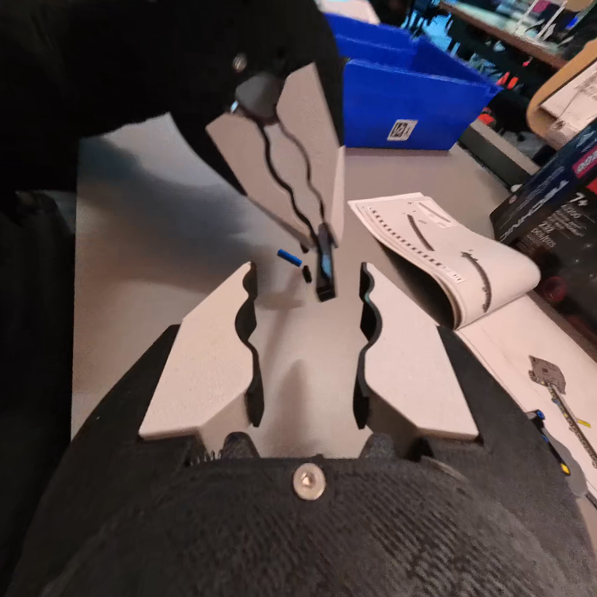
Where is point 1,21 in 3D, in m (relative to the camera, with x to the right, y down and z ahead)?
(-0.183, -0.172, 0.172)

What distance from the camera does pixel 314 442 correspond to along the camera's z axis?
175 millimetres

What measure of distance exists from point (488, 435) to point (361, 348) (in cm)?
15.9

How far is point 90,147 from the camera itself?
27.6cm

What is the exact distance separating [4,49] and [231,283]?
231mm

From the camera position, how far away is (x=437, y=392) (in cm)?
6.9

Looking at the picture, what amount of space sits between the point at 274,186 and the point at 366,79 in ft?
0.837

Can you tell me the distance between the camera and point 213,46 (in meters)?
0.125

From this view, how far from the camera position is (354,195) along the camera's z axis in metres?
0.333

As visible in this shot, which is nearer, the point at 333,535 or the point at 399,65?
the point at 333,535

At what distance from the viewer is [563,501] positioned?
50 mm

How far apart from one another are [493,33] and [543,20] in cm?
28.7

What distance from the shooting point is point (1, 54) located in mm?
179

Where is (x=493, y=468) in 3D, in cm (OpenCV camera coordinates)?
(3.9, 3.4, 5.5)

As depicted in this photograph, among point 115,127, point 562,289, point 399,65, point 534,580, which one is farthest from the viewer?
point 399,65

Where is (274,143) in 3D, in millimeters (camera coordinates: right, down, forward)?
(-29, -198, 344)

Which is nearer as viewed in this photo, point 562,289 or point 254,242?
point 254,242

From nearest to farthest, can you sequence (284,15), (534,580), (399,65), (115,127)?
1. (534,580)
2. (284,15)
3. (115,127)
4. (399,65)

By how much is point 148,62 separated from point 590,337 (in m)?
0.432

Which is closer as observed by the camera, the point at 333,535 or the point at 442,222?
the point at 333,535

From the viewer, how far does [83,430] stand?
64mm

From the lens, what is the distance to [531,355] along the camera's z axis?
0.815 feet

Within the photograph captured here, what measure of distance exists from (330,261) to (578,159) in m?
0.305
